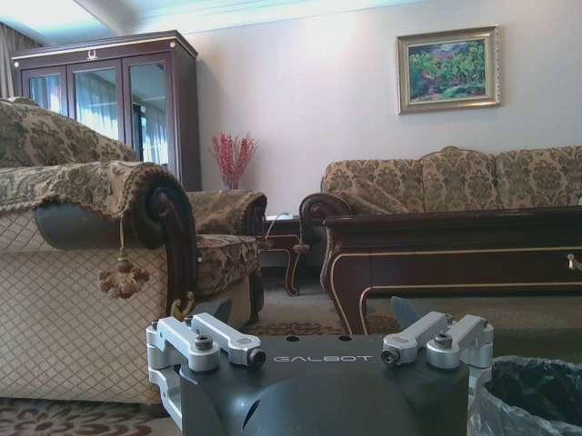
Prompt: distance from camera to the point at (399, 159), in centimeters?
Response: About 278.5 centimeters.

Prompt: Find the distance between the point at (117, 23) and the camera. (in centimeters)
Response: About 325.8 centimeters.

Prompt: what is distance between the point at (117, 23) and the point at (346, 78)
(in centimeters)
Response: About 216.0 centimeters.

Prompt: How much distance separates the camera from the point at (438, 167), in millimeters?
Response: About 2690 millimeters.

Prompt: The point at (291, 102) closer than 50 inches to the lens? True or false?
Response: False.

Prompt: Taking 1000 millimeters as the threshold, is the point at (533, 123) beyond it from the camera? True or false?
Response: True.

